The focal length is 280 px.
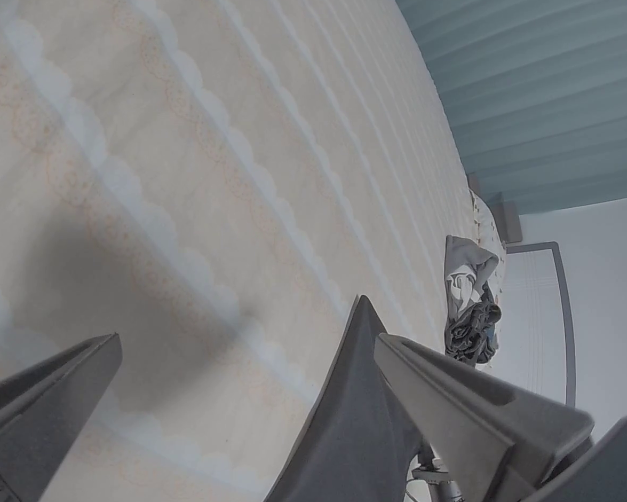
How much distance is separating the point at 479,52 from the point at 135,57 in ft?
5.381

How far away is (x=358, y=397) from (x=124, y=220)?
0.238m

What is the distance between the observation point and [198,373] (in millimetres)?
132

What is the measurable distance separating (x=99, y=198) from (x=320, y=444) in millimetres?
222

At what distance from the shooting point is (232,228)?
15.4 cm

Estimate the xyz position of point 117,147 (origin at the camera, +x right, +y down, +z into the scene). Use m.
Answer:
(-0.087, -0.045, 0.097)

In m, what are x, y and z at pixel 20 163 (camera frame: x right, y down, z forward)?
(-0.109, -0.030, 0.063)

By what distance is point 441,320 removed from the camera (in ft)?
1.949

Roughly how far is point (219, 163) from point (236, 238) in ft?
0.150

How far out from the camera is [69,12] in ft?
0.218

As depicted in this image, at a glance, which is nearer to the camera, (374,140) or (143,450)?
(143,450)

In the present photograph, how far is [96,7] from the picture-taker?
77 millimetres

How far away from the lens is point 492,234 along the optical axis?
4.070 ft

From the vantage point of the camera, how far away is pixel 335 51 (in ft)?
0.948

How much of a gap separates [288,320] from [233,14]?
23.4 cm

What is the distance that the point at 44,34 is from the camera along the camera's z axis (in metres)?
0.060

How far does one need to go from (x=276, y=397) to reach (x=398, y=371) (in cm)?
11.8

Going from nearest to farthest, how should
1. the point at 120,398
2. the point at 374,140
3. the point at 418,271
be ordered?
the point at 120,398, the point at 374,140, the point at 418,271

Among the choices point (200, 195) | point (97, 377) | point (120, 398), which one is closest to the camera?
point (97, 377)

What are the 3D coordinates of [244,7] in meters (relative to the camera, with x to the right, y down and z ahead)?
(-0.046, -0.196, 0.166)

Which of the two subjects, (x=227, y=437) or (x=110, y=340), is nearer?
(x=110, y=340)

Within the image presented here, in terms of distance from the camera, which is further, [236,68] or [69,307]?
[236,68]

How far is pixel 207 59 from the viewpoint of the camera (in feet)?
0.457
